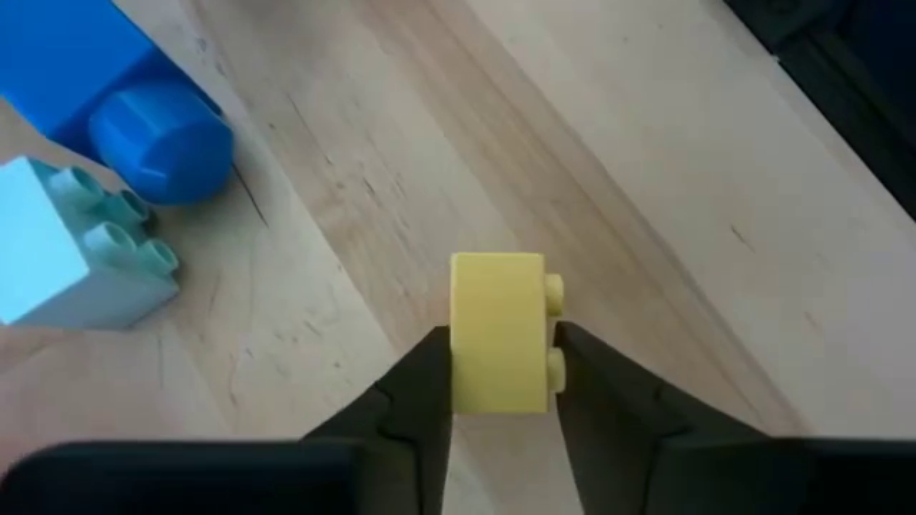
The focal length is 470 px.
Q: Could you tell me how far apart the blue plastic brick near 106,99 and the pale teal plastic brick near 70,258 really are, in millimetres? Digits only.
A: 36
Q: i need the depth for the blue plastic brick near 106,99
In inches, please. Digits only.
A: 4.0
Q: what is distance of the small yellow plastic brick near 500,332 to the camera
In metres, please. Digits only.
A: 0.092
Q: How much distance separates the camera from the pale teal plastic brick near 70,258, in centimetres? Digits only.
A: 9.3
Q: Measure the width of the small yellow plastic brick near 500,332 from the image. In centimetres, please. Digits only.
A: 2.1
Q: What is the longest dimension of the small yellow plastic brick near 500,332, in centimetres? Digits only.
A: 3.1
